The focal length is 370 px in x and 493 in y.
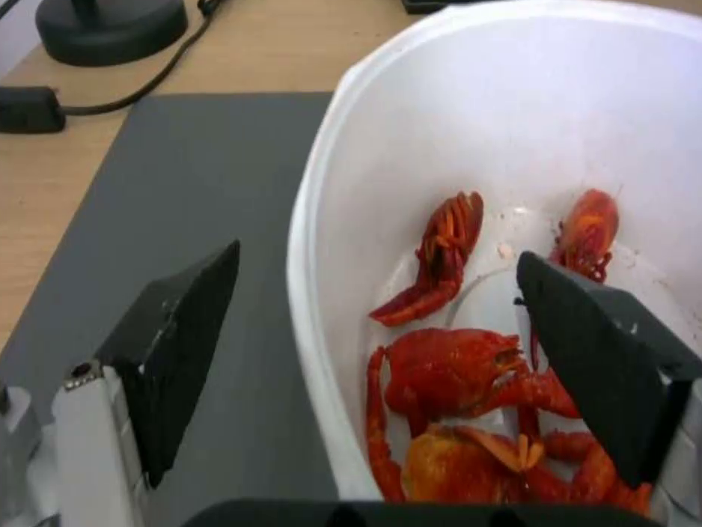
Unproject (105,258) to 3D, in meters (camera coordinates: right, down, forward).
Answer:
(-0.155, -0.002, 0.227)

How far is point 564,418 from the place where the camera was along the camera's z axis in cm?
15.3

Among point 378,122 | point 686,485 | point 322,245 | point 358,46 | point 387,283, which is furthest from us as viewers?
point 358,46

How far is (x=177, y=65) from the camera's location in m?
0.370

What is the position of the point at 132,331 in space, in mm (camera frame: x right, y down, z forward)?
(-52, 12, 86)

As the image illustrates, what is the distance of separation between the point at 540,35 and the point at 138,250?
0.254 m

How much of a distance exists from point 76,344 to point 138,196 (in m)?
0.094

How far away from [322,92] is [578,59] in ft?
0.703

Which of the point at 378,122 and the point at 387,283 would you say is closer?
the point at 378,122

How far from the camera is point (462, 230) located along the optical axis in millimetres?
199

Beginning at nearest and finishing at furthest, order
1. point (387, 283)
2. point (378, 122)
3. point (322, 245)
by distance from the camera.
point (322, 245), point (378, 122), point (387, 283)

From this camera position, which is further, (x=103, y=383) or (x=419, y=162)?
(x=419, y=162)

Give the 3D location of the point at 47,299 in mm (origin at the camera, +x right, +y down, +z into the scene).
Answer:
(-177, 16, 208)

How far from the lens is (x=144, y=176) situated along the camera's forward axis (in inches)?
10.65

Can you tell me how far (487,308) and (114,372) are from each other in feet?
0.561

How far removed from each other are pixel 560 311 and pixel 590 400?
1.9 cm

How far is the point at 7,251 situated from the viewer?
22.9 cm

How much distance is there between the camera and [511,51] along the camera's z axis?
7.66 inches

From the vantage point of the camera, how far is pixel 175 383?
91 mm

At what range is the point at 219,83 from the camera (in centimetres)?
35.0

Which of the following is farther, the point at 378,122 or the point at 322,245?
the point at 378,122

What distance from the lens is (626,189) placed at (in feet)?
0.656
